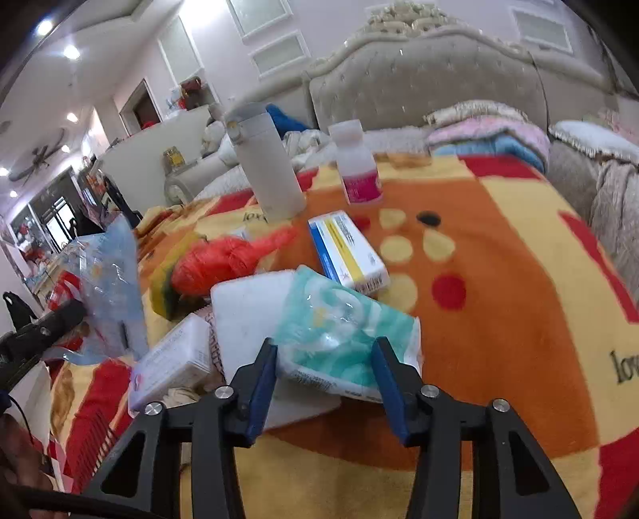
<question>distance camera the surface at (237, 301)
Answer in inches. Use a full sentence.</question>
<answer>The range from the camera to the surface at (237, 301) is 5.4 in.</answer>
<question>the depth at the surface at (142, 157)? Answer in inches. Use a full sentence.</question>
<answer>The surface at (142, 157) sits 48.2 in from the camera.</answer>
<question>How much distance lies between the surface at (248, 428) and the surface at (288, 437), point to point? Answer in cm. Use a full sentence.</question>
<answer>A straight line from the surface at (248, 428) to the surface at (288, 437) would be 7.5 cm long.</answer>
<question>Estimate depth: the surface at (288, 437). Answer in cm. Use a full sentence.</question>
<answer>The estimated depth of the surface at (288, 437) from the camera is 12.3 cm.</answer>
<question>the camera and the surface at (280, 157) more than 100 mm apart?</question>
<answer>yes</answer>
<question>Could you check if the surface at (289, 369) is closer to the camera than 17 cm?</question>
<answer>yes</answer>
